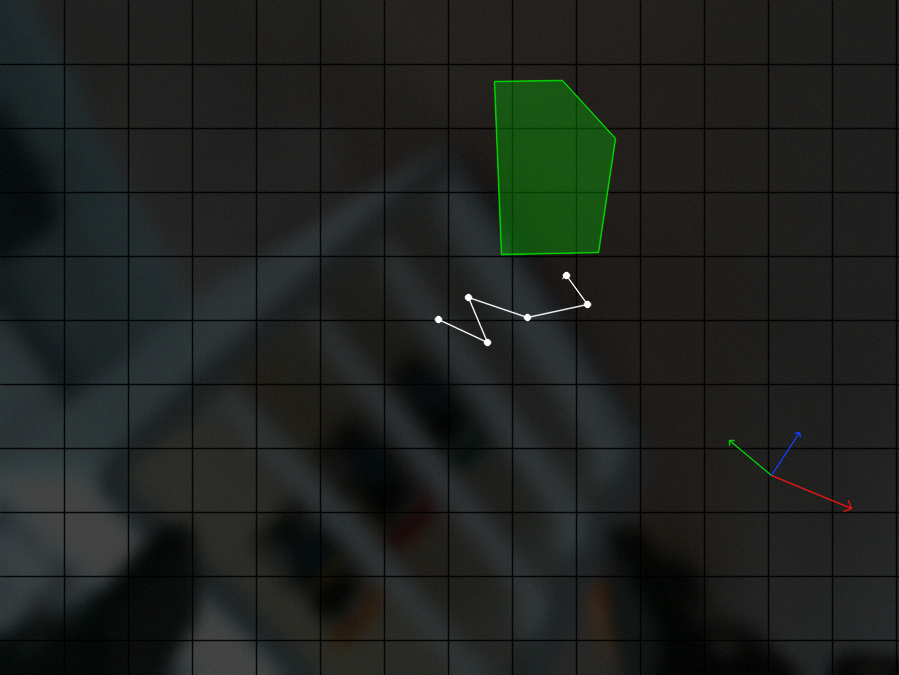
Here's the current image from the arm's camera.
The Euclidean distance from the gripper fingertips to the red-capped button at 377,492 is 27.9 cm.
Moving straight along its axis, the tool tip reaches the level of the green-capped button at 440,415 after 31.2 cm.
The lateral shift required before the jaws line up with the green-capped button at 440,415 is 0.6 cm to the right.
